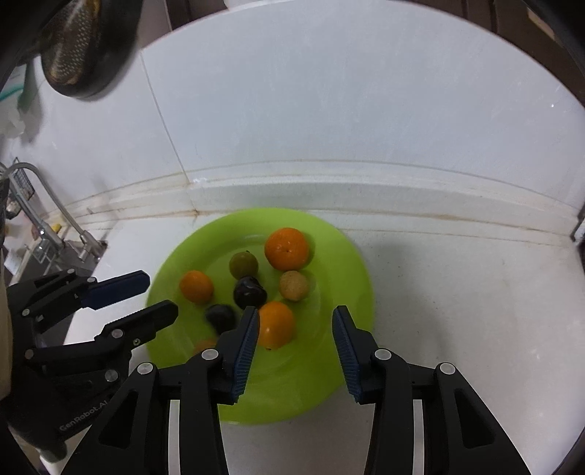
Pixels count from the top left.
Q: I'm about to grab the large round orange at pixel (285, 246). How wide is it? Reply in plain English.
A: I'd put it at 4 cm.
Q: Which is closest to the camera between the plate at pixel (291, 378) and the yellow-green fruit at pixel (293, 286)? Reply in plain English.
A: That's the plate.
Q: Camera distance of the large round orange at pixel (285, 246)? Reply in plain English.
A: Around 19 cm.
